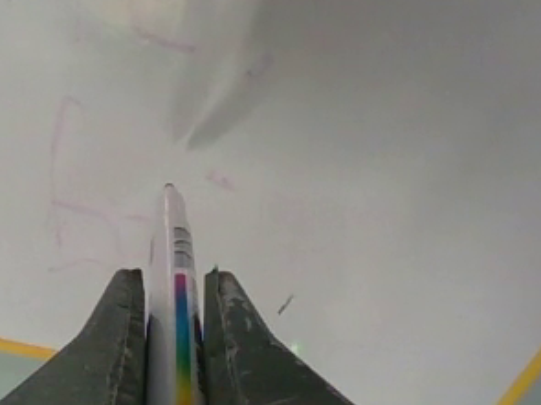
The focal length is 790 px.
point 266,77 range from camera (cm)	23
depth reading for the white marker at 176,306 (cm)	12
point 2,372/the board at 426,50 farther from lens	point 2,372
